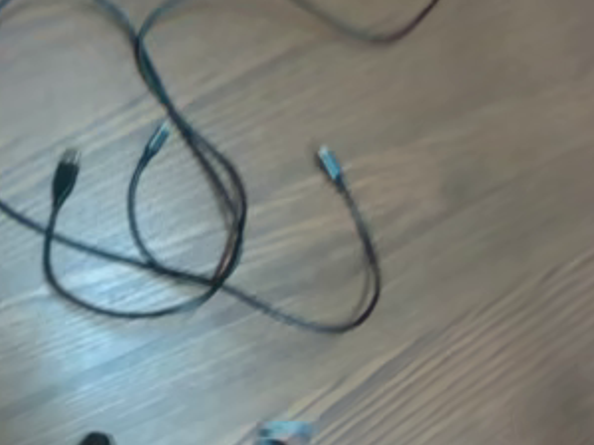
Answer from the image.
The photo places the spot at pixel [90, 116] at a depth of 51.5 cm.
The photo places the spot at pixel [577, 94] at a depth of 71.8 cm.
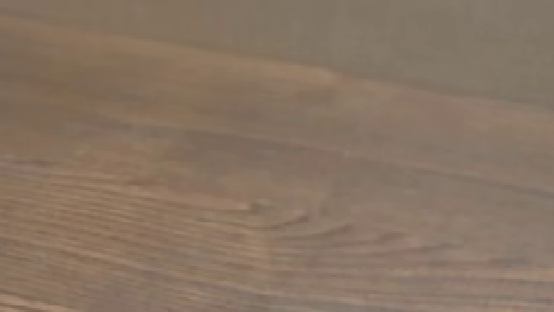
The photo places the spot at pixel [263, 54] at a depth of 64.0 cm.
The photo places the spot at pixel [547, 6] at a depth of 55.4 cm.
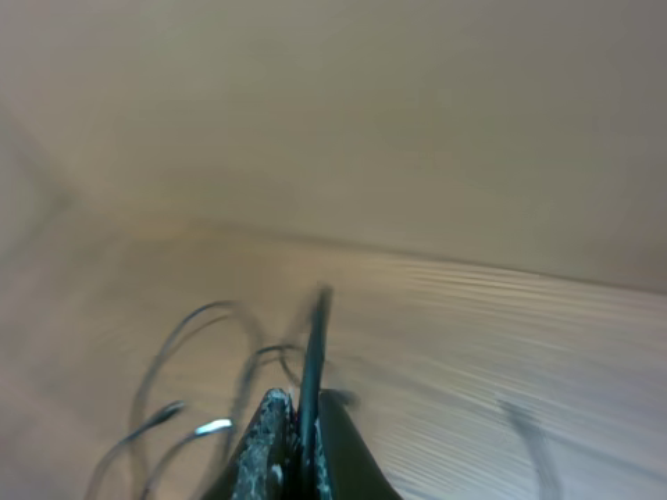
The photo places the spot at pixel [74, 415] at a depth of 63.0 cm.
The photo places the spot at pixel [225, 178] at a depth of 66.4 cm.
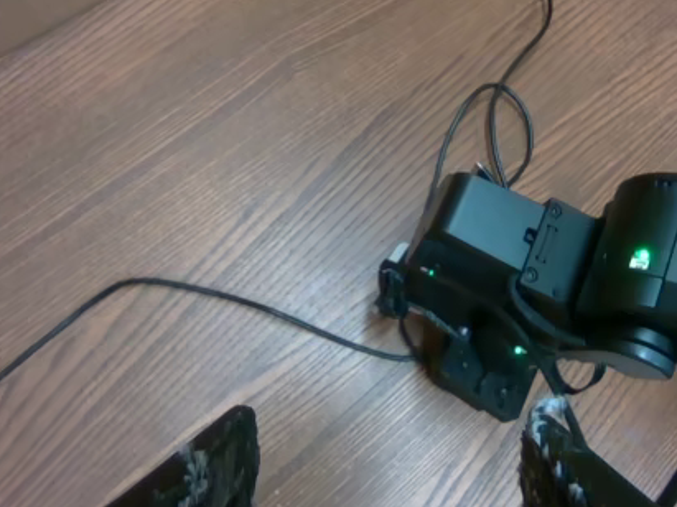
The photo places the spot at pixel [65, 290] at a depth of 47.2 cm.
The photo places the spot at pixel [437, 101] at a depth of 53.0 cm.
